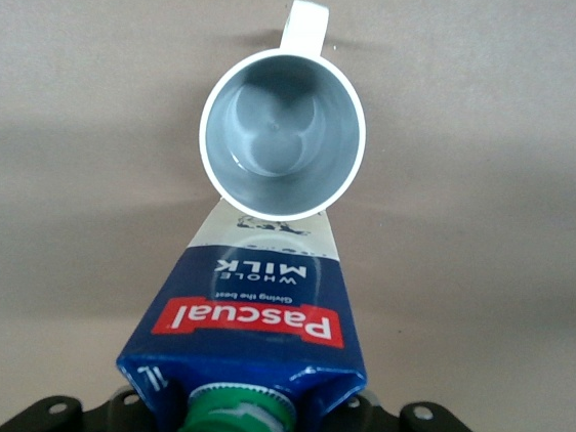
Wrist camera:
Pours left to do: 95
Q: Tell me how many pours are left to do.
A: There are 95 pours left to do.
Q: From where this photo was taken, how far away is the cup at (x=283, y=144)? Tell me briefly.
A: 282 mm from the camera.
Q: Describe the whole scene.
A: A white mug with its handle pointing away sits on a plain beige-grey surface, seen from above, and it looks empty. In front of it is a blue Pascual whole milk carton with a green cap, its label appearing upside down. Dark gripper parts are visible along the bottom edge.
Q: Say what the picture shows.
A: The picture shows a blue carton of Pascual whole milk next to an empty white mug on a plain surface, viewed from above.
